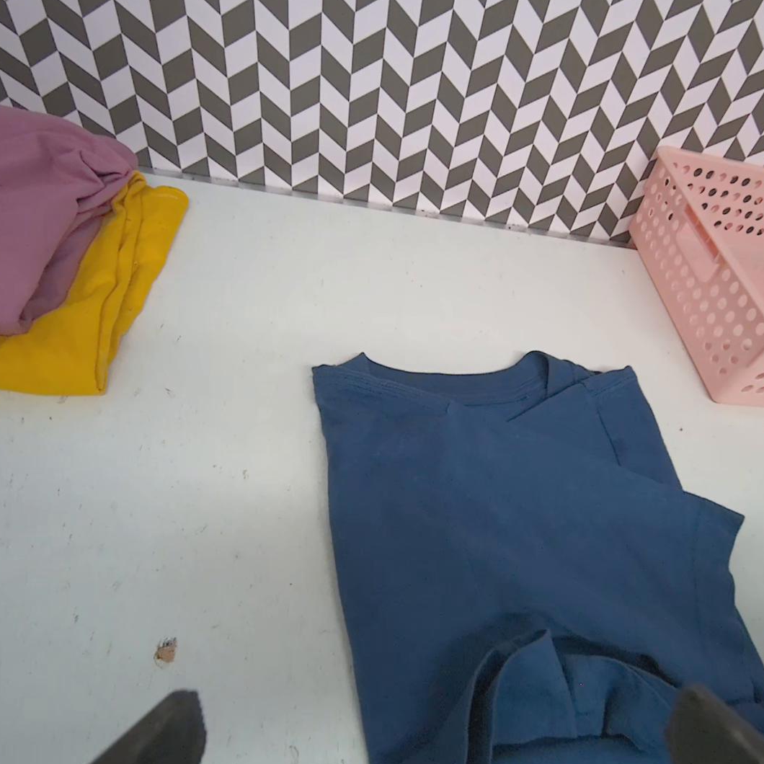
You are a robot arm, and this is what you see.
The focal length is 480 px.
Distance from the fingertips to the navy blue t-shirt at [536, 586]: 208 millimetres.
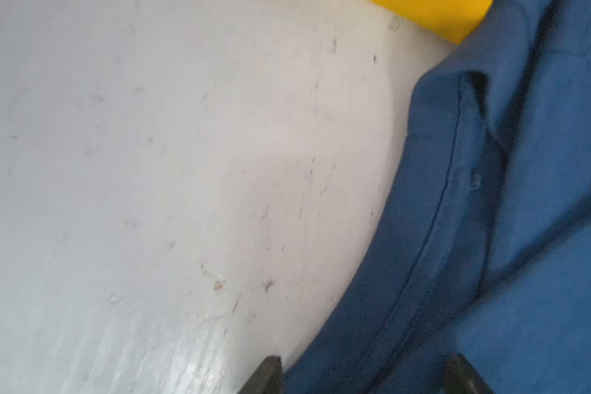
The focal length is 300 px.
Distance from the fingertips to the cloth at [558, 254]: 81 millimetres.
